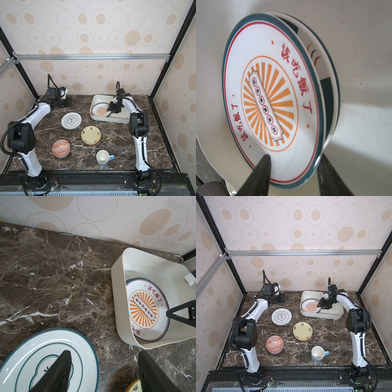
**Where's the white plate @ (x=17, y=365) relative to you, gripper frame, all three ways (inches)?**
5.9 to the left; 4.0 down; 2.3 forward

